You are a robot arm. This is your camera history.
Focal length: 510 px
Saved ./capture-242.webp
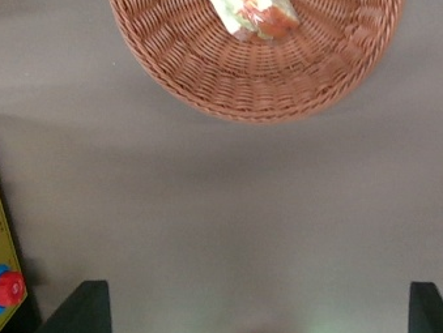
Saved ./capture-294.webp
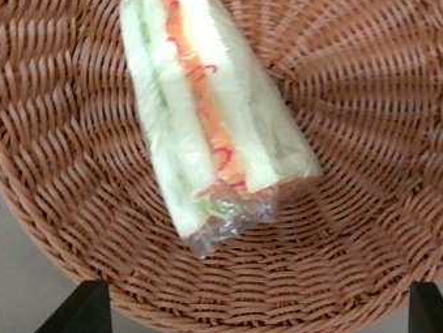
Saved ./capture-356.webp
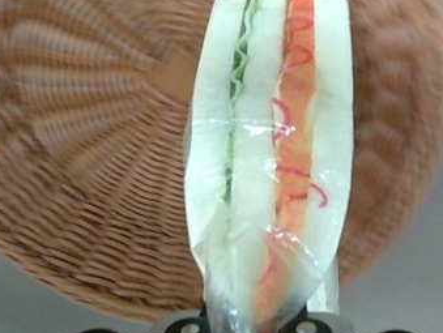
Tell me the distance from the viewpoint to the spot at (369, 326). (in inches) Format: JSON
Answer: {"value_in": 14.2}
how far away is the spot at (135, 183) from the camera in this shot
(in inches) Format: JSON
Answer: {"value_in": 13.5}
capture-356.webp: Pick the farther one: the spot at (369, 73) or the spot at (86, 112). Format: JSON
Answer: {"value": "spot at (86, 112)"}
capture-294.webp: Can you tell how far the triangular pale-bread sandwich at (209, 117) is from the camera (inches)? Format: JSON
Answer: {"value_in": 8.3}
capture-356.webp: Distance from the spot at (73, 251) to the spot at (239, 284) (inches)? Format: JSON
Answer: {"value_in": 8.6}
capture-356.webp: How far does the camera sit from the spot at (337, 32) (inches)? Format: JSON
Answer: {"value_in": 6.4}
